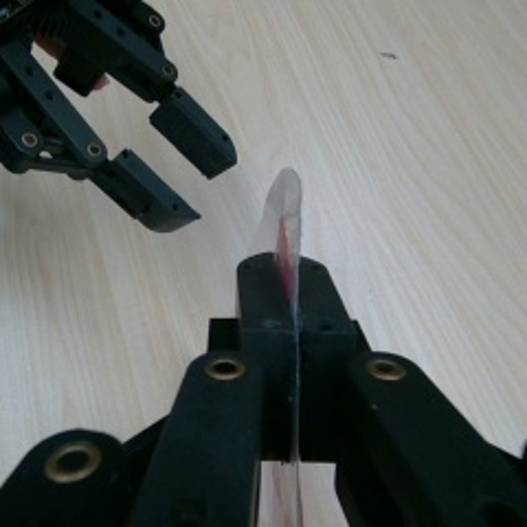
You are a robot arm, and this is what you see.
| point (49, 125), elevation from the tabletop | 14.8 centimetres |
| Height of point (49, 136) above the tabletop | 14.5 centimetres |
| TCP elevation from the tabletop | 18.5 centimetres |
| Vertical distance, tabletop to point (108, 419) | 0.0 centimetres |
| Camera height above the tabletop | 29.0 centimetres |
